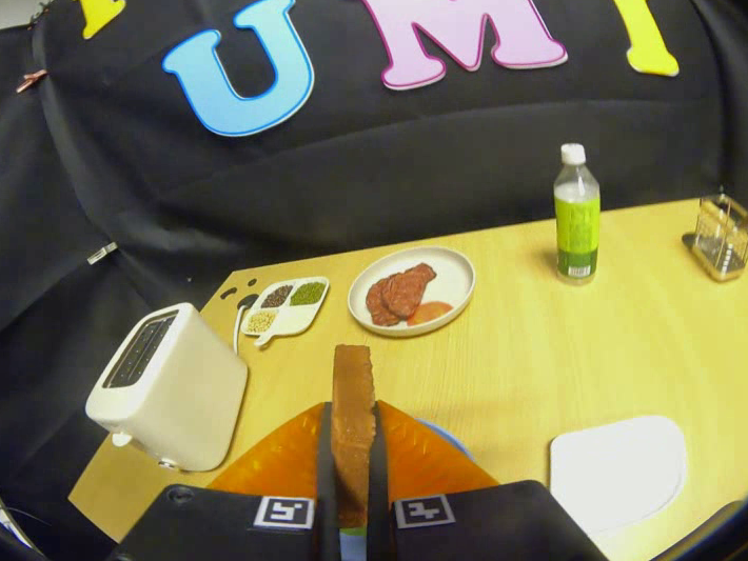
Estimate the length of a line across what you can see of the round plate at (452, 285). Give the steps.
Actual span ≈ 20.5 cm
Edge pixels: (351, 312), (474, 271)
Span in pixels = √((474 − 351)² + (312 − 271)²) = 130 px
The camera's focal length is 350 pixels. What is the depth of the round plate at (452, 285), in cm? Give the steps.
Depth = focal length × actual span ÷ span in pixels = 350 × 20.5 ÷ 130 = 55.2 cm
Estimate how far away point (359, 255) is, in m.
0.713
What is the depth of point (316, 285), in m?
0.643
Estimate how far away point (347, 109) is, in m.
0.565
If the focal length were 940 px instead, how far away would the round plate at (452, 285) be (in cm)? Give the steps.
Depth = focal length × actual span ÷ span in pixels = 940 × 20.5 ÷ 130 = 148.2 cm
